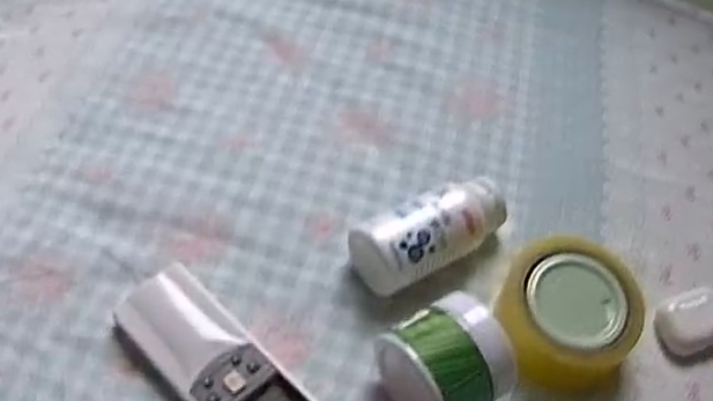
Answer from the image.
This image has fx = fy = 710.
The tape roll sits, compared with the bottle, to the right in the photo.
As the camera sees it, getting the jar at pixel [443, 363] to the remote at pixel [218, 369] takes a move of 0.124 meters to the left, 0.008 meters down and 0.045 meters forward.
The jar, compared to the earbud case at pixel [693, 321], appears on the left side in the image.
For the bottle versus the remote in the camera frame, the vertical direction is up.
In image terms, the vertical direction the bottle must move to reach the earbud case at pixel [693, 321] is down.
